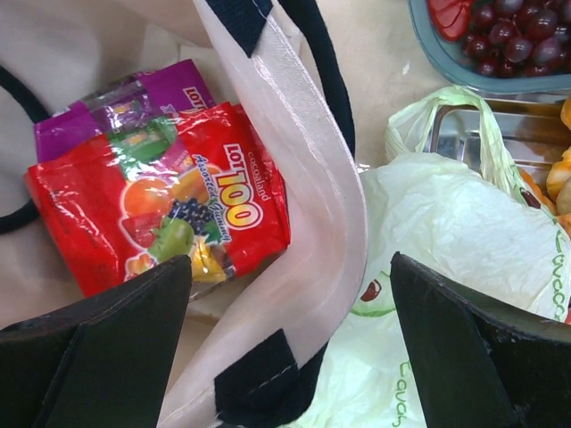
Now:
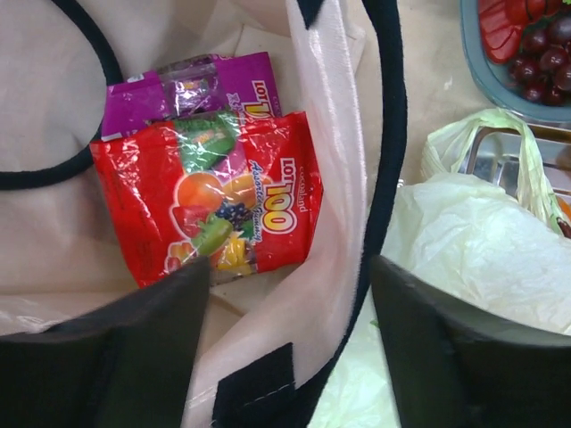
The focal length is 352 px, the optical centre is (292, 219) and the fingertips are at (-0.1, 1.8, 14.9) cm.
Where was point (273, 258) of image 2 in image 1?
[249, 255]
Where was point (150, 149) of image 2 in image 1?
[85, 164]
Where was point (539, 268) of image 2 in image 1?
[506, 239]
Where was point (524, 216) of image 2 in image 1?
[487, 189]
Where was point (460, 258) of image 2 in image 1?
[430, 236]
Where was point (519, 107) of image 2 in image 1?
[475, 82]
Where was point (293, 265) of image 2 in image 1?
[272, 258]
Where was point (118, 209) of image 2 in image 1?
[63, 234]
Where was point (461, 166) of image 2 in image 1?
[425, 146]
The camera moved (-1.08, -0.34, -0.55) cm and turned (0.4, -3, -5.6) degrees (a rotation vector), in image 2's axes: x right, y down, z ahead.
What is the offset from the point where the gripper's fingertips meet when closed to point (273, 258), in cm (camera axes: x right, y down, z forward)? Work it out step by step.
Same point in image 1: (249, 255)
Lens distortion: small
With the camera's turn undone = (249, 255) rotated by (-0.4, 3, 5.6) degrees = (264, 254)
Parallax in x = 264 - 273 = -9 px, too small to triangulate
Depth by eye: about 29.0 cm
Right of the camera = (x - centre x) * depth / focal length = (273 - 292) * 29.0 / 352 = -1.6 cm
Down from the camera = (y - centre y) * depth / focal length = (258 - 219) * 29.0 / 352 = 3.2 cm
Offset = (right, down, depth) - fingertips = (-1.6, 3.2, 29.0) - (-0.1, 1.8, 14.9) = (-1.5, 1.4, 14.1) cm
Would closing now pinch that exact spot? no
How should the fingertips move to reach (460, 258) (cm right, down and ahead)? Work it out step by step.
Same point in image 1: (430, 236)
Lens distortion: small, but the shift is too small to rely on once the turn is undone
Depth by eye: about 24.5 cm
Right of the camera = (x - centre x) * depth / focal length = (460 - 292) * 24.5 / 352 = 11.7 cm
Down from the camera = (y - centre y) * depth / focal length = (258 - 219) * 24.5 / 352 = 2.7 cm
Offset = (right, down, depth) - fingertips = (11.7, 2.7, 24.5) - (-0.1, 1.8, 14.9) = (11.8, 0.9, 9.6) cm
Would closing now pinch that exact spot? no
